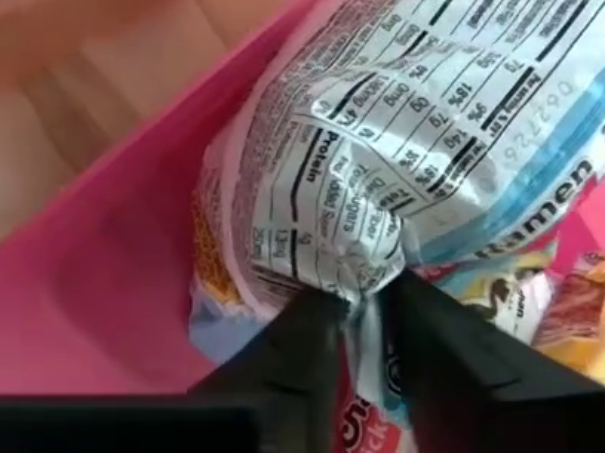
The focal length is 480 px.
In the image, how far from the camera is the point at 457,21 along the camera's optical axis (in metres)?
0.089

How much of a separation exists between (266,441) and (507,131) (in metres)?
0.070

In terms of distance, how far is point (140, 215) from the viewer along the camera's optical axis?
0.470ft

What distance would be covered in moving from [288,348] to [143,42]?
109 mm

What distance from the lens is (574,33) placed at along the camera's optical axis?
85 mm

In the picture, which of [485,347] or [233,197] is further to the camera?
[233,197]

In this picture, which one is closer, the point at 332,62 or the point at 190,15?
the point at 332,62

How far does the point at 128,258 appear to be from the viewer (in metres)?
0.143

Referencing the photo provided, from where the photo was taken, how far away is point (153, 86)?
14.2 cm

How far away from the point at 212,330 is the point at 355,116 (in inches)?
2.84

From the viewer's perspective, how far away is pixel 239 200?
0.099 m

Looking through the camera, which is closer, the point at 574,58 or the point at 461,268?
the point at 574,58

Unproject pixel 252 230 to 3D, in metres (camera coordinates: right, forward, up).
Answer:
(-0.010, 0.097, -0.001)

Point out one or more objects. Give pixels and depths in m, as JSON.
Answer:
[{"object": "white-and-blue ramen packet", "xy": [478, 116], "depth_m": 0.084}]

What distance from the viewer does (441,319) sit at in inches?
3.09

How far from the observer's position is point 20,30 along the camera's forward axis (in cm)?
13.0

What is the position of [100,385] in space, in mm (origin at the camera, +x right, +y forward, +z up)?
(-58, 144, -46)

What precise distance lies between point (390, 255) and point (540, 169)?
0.103 ft
